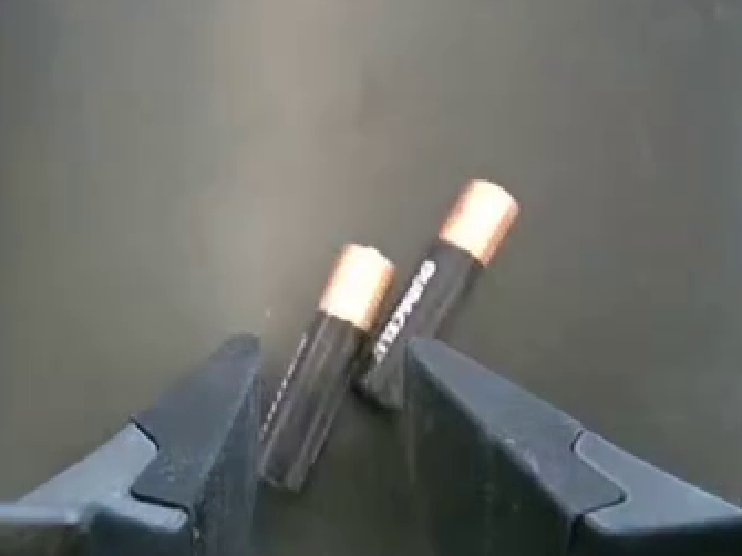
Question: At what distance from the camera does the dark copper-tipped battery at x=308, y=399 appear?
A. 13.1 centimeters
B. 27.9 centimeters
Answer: A

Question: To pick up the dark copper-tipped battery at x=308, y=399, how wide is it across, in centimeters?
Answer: 1.1 centimeters

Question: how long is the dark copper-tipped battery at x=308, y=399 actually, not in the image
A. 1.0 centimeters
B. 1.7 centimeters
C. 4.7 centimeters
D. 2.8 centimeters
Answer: C

